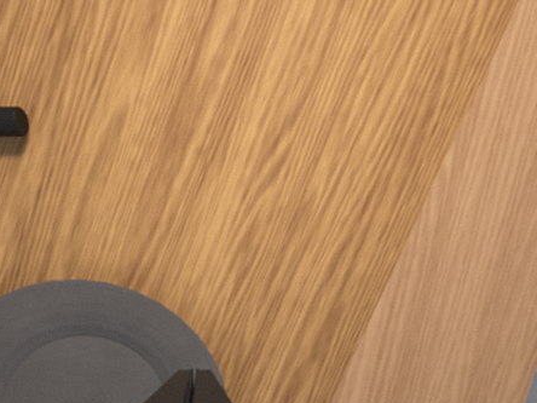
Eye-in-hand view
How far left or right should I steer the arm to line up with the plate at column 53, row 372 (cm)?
9.6 left
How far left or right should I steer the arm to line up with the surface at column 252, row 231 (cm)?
2.8 right
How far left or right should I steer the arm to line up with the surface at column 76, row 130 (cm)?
7.4 left
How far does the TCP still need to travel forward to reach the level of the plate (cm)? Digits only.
8.5
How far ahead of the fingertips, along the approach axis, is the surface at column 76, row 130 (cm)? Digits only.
9.7
